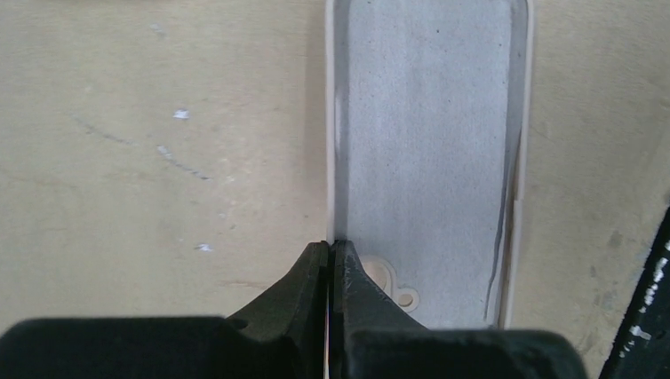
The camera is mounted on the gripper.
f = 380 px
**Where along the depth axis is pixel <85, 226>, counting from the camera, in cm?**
Depth: 21.0 centimetres.

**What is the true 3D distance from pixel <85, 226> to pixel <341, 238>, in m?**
Roughly 0.146 metres in a straight line.

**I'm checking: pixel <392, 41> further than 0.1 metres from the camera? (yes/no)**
yes

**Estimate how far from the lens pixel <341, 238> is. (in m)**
0.156 metres, roughly.

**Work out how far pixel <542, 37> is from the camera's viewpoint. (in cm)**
Looks like 15.0 centimetres.

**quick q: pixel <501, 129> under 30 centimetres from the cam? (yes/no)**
yes

